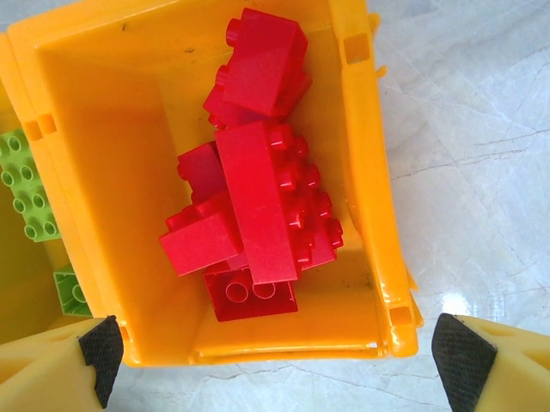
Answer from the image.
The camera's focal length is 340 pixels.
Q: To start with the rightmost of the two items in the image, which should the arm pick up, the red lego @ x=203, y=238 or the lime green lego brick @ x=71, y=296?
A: The red lego
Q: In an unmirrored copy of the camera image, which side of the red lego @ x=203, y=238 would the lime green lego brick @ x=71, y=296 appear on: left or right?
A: Left
